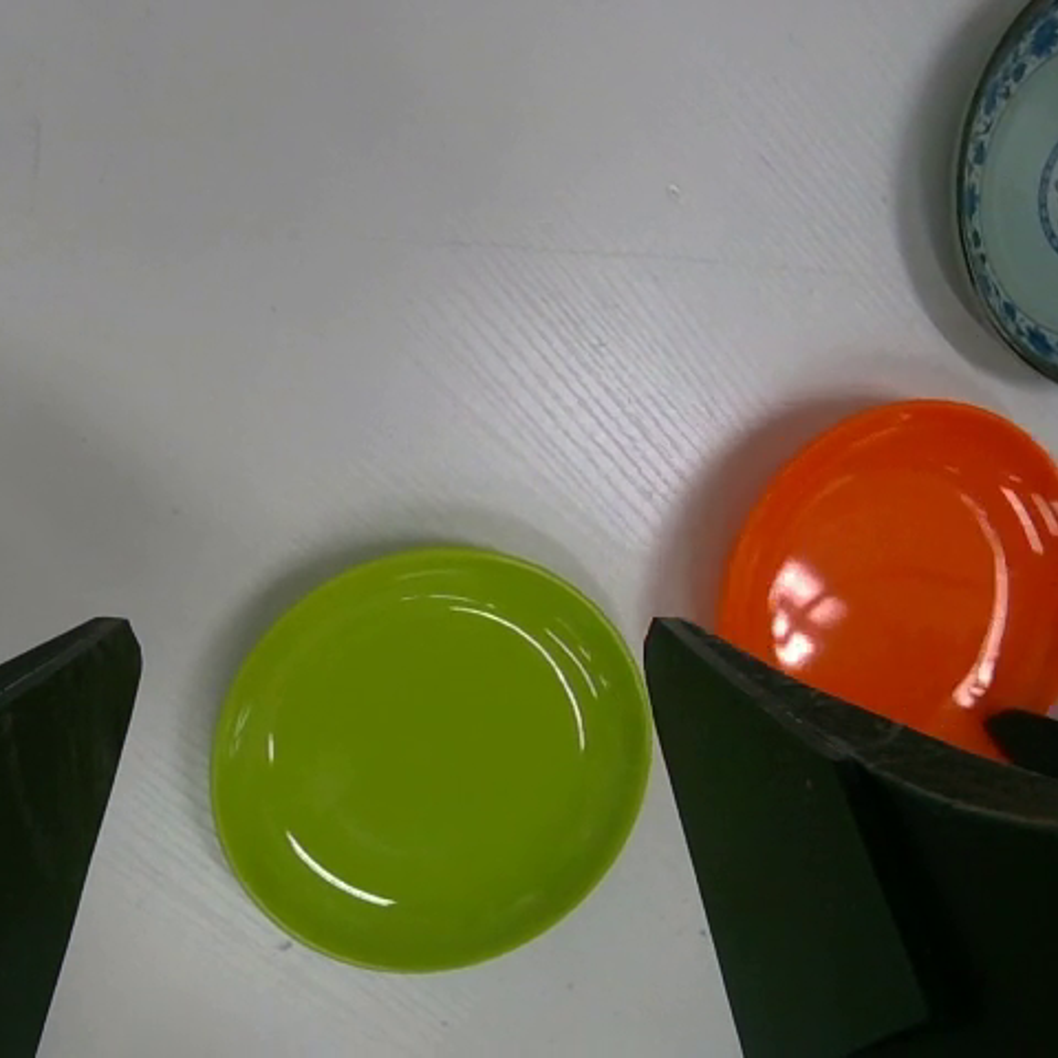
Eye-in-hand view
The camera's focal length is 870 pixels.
The lime green plate at pixel (430, 748) measures 0.149 m across.
A straight line from the lime green plate at pixel (430, 748) to the orange plate at pixel (911, 560) would be 0.193 m long.
